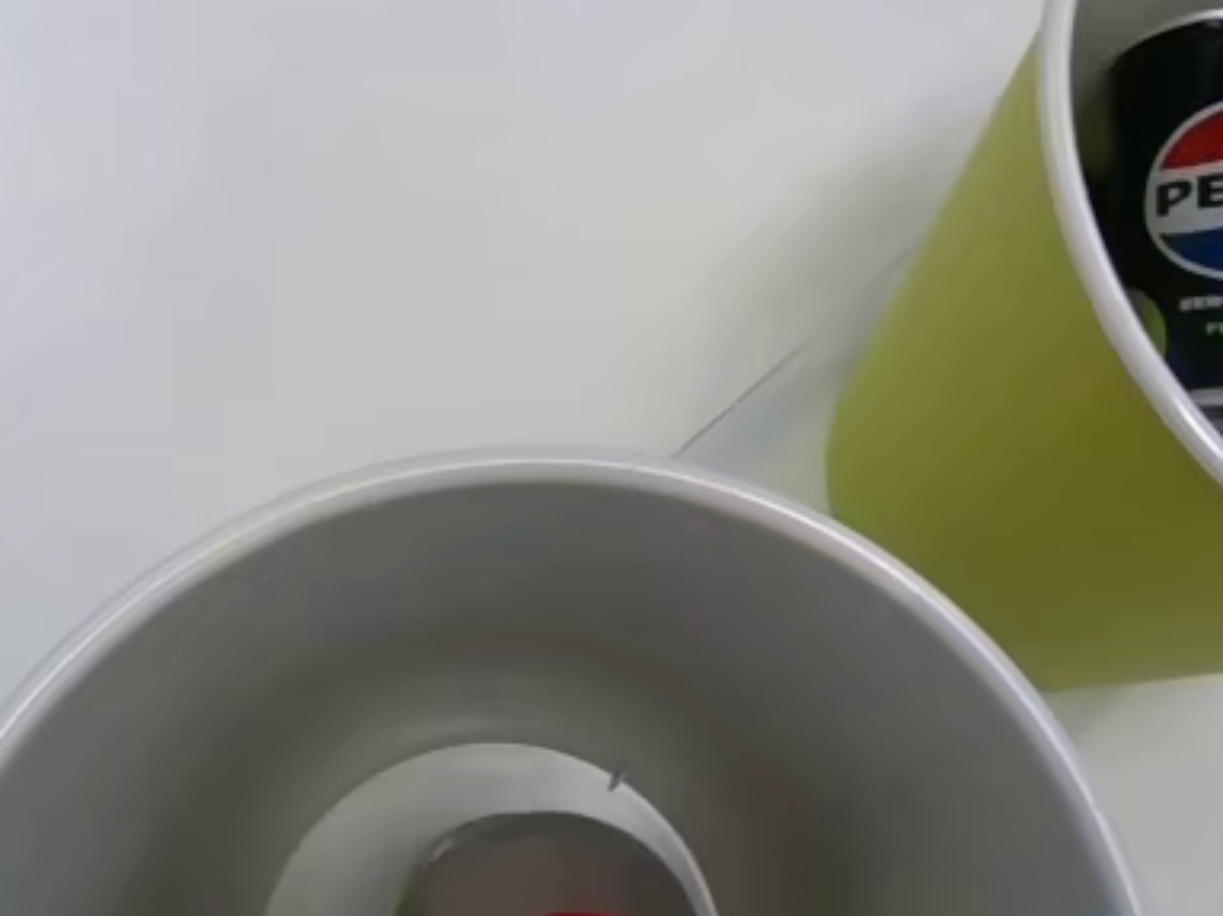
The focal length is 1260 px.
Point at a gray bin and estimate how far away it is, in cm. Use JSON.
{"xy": [921, 703], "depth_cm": 23.6}
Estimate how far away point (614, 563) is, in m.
0.246
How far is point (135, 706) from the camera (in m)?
0.219
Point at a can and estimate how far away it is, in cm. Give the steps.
Location: (1211, 209)
Endpoints: (1205, 15), (1216, 394)
Size in pixels = sqrt((1216 - 1205)^2 + (394 - 15)^2) = 379 px
Physical size: about 10.2 cm
Depth = focal length * physical size / size in pixels = 1260 * 10.2 / 379 = 33.9 cm
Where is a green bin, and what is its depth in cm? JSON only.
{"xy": [972, 448], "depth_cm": 31.7}
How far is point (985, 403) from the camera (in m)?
0.302
